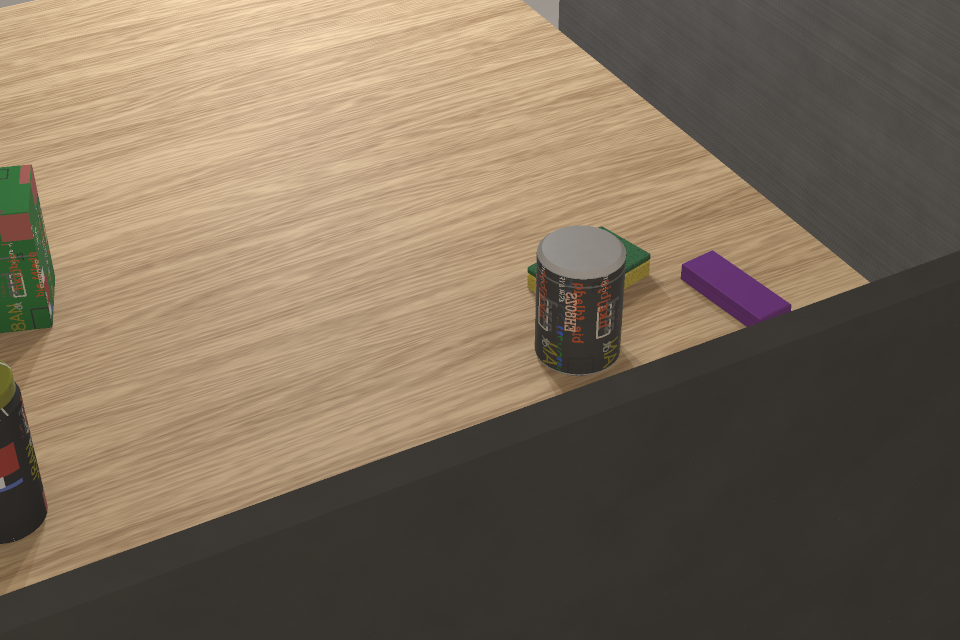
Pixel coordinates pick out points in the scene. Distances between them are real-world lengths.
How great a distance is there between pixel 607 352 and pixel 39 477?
1.550 feet

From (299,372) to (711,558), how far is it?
1.932 ft

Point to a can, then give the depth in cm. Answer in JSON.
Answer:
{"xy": [579, 300], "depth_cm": 130.4}

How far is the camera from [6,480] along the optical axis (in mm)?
1163

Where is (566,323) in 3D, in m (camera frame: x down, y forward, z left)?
(0.003, 1.321, -0.072)

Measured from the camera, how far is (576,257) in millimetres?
1306

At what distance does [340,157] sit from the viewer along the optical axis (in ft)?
5.37

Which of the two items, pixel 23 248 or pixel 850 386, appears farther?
pixel 23 248

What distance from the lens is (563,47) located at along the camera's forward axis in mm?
1821

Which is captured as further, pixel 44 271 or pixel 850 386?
pixel 44 271

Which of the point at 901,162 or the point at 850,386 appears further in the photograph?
the point at 901,162

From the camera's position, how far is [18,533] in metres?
1.20

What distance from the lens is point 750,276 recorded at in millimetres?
1438

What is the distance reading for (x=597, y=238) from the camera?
52.27 inches

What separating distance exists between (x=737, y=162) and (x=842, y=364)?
124.1 cm

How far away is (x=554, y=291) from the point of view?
4.293 feet

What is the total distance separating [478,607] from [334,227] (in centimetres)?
80.6

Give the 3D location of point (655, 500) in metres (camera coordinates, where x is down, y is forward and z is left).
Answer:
(0.090, 0.798, -0.088)
